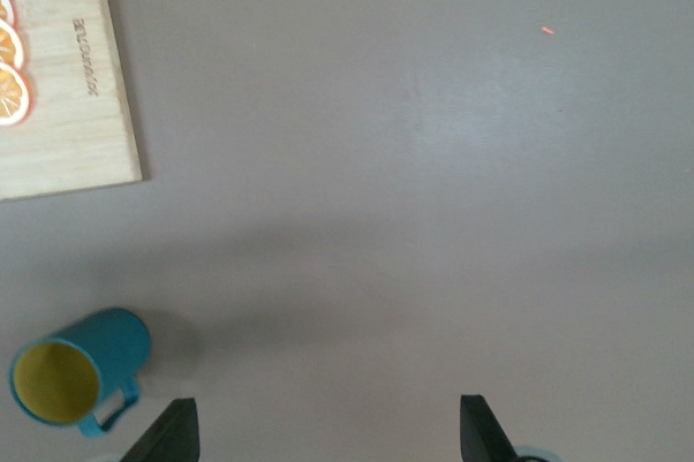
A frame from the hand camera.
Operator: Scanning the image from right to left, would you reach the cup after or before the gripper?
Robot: after
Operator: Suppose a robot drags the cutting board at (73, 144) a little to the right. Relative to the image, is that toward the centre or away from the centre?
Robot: toward the centre
